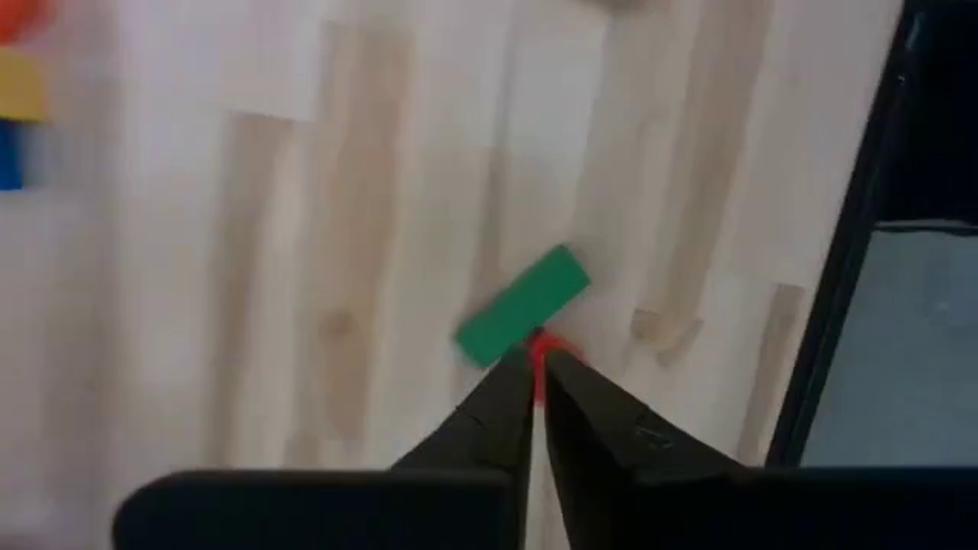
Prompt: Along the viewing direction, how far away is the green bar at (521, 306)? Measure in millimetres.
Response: Around 255 millimetres.

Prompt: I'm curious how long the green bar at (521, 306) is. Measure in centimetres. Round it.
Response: Around 8 centimetres.

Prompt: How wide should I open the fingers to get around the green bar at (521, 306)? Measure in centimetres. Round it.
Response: Around 3 centimetres.

